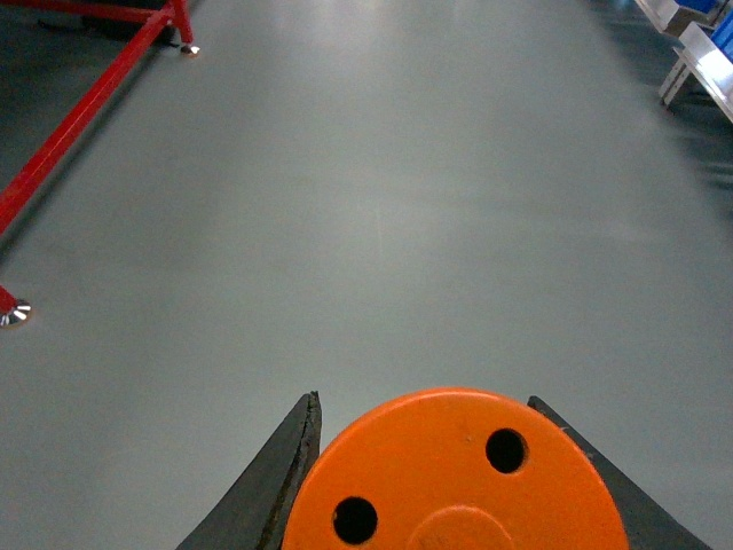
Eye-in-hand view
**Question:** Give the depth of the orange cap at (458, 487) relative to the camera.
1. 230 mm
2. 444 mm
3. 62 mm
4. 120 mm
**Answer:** 3

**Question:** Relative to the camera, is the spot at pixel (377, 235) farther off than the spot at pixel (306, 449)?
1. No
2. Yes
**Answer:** 2

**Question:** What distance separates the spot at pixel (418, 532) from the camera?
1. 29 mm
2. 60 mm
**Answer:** 2

